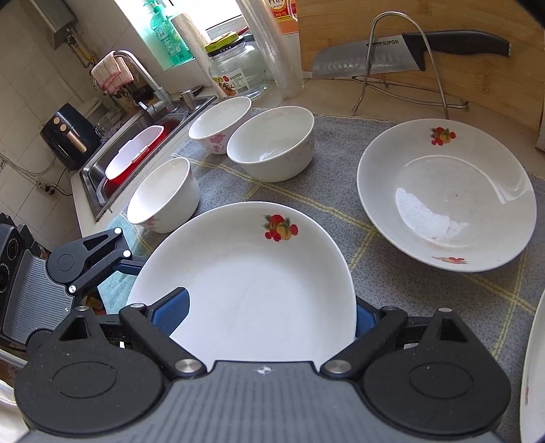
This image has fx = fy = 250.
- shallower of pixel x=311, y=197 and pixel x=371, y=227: pixel x=371, y=227
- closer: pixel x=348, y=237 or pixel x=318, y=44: pixel x=348, y=237
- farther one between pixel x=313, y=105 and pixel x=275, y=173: pixel x=313, y=105
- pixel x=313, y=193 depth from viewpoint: 268 mm
